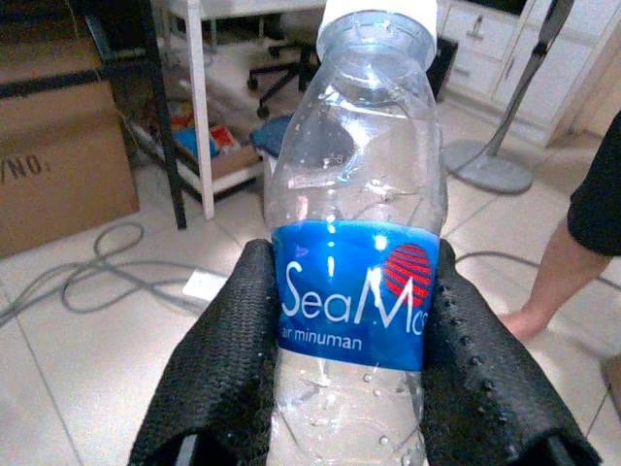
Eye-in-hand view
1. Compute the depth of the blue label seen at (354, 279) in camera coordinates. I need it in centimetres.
about 6.8cm
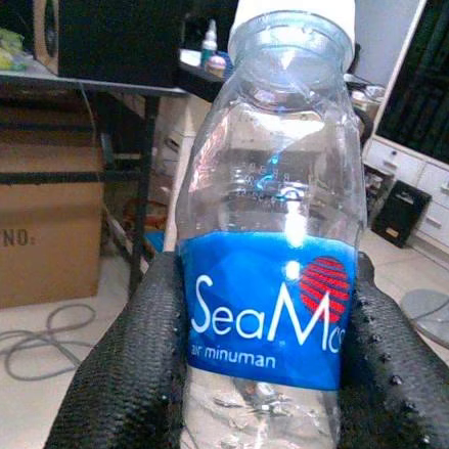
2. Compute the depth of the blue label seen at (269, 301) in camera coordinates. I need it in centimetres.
about 6.7cm
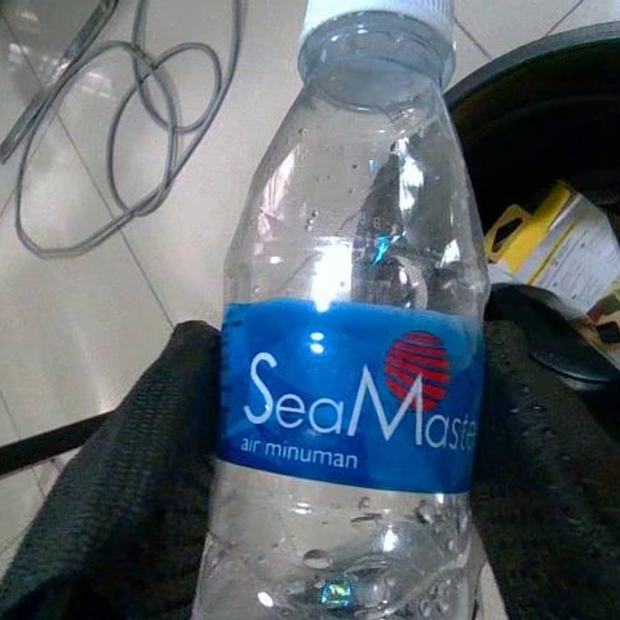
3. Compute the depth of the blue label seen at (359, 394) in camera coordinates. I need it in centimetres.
about 7.0cm
